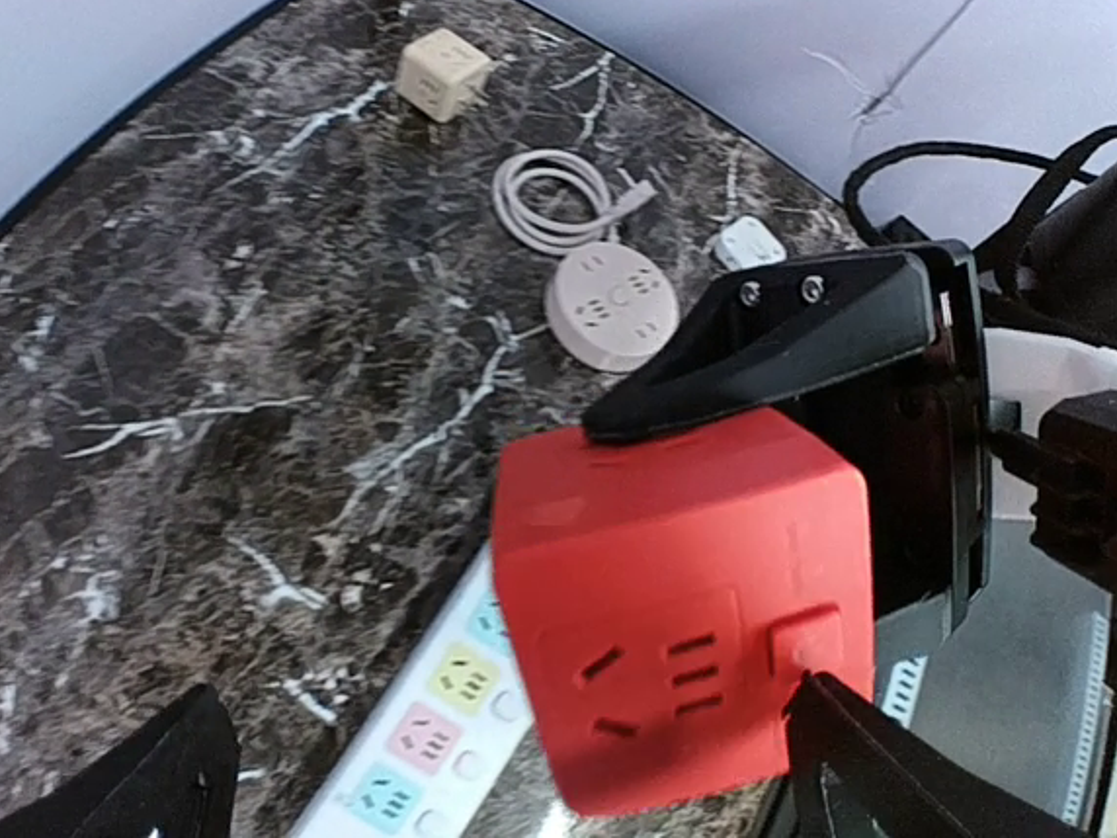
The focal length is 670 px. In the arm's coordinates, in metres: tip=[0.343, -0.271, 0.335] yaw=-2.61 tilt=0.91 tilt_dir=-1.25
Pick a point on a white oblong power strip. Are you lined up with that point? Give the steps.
White oblong power strip: pixel (418, 770)
Spot straight below the gripper: (376, 695)
Error right in the picture ≈ 0.022 m
Error up in the picture ≈ -0.043 m
Picture right, in the arm's axes = (cos(yaw), sin(yaw)) = (cos(-2.61), sin(-2.61)) = (-0.862, -0.507)
Picture up, in the arm's axes = (-sin(yaw), cos(yaw)) = (0.507, -0.862)
Move = error right * picture right + error up * picture up = 0.022 * (-0.862, -0.507) + (-0.043) * (0.507, -0.862) = (-0.041, 0.026) m
Target = tip + move = (0.343, -0.271) + (-0.041, 0.026) = (0.302, -0.245) m
Distance to move = sqrt((-0.041)^2 + 0.026^2) = 0.049 m
Lined up (within 0.02 m)? 0.049 >= 0.02, so no
